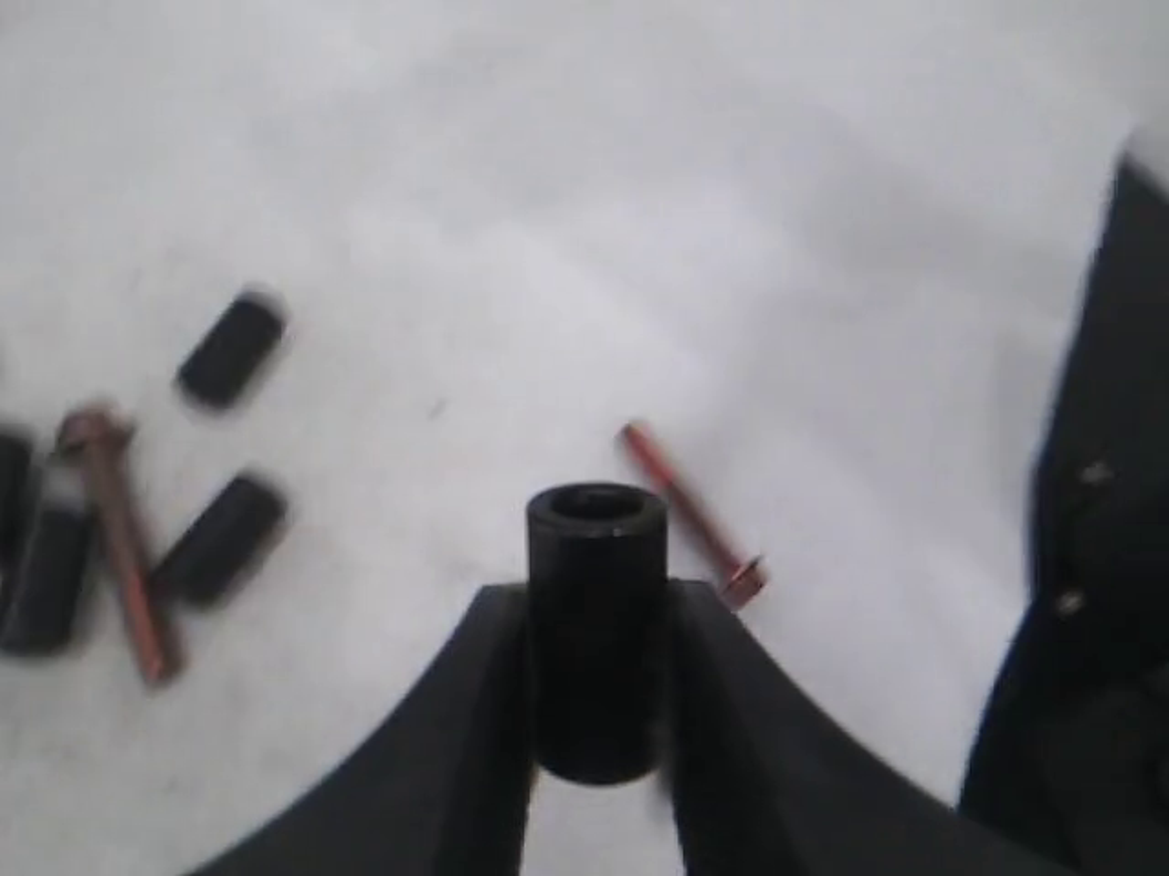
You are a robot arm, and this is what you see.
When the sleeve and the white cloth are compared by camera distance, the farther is the white cloth.
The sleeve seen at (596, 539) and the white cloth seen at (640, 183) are 8 inches apart.
